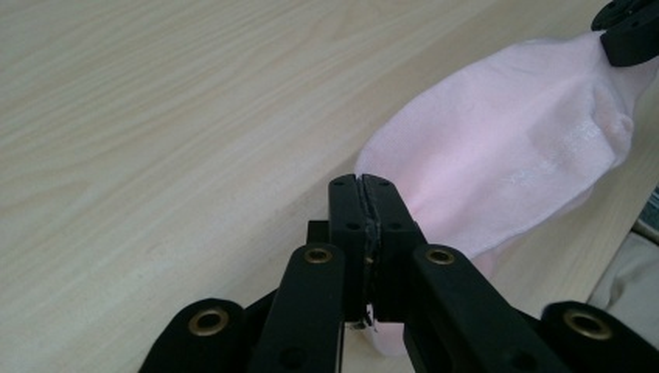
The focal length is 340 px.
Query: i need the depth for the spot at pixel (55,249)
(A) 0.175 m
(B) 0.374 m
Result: A
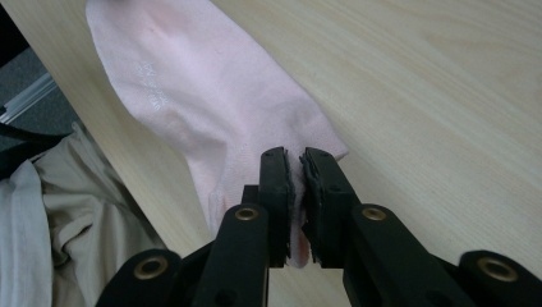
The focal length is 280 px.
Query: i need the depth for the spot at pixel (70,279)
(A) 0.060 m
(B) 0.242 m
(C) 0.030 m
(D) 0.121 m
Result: B
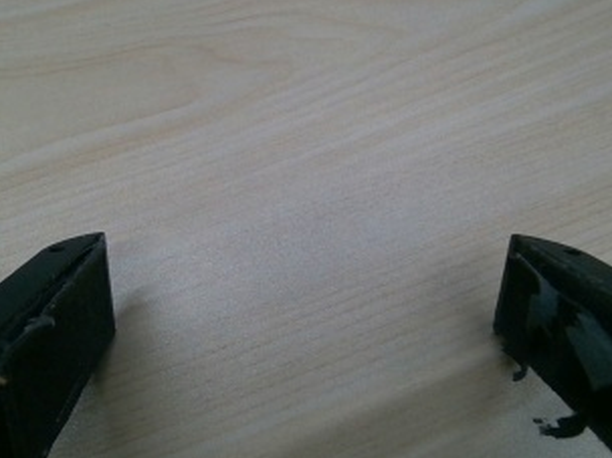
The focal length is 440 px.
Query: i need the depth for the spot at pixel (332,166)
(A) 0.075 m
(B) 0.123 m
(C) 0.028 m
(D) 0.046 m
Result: B
